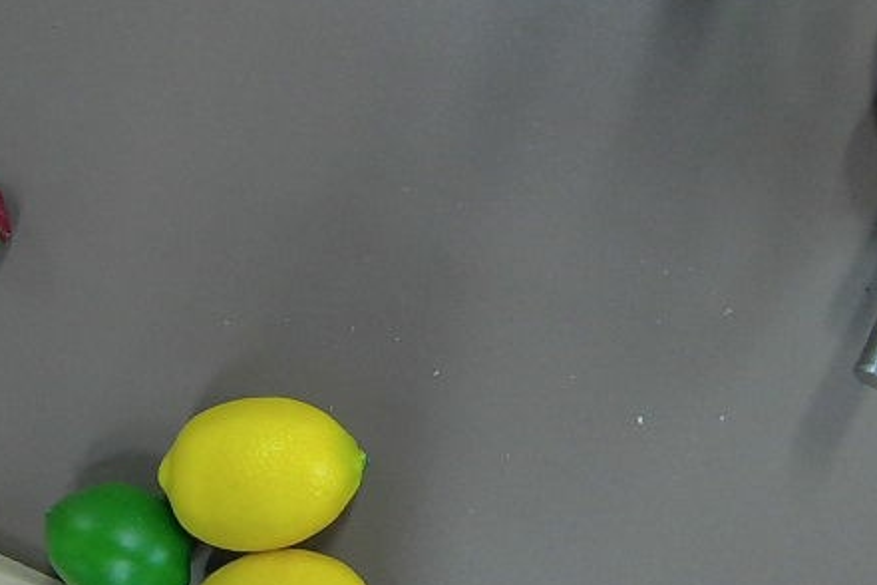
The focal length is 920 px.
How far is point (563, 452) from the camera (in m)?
0.433
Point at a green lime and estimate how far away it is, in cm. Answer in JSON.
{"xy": [118, 546], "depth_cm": 40.5}
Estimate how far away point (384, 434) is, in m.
0.444
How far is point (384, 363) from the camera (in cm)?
44.7
